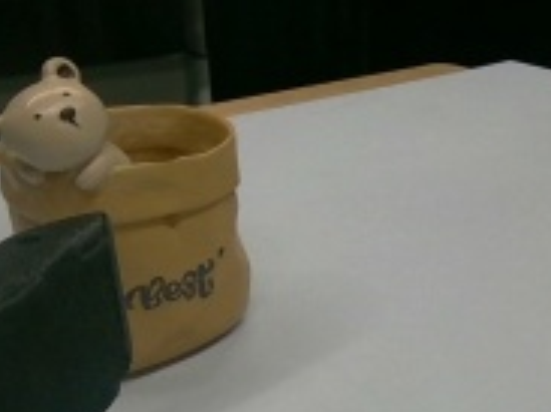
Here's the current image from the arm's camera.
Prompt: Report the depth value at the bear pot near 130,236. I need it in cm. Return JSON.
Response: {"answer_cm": 22.0}

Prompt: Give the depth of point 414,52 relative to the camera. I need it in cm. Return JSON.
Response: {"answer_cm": 157.3}

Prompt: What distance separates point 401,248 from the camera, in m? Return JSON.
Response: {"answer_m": 0.327}

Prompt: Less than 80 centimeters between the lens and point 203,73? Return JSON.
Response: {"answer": false}

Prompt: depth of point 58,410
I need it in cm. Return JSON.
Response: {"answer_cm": 6.9}

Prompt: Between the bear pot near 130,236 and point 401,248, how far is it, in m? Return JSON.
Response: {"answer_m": 0.153}

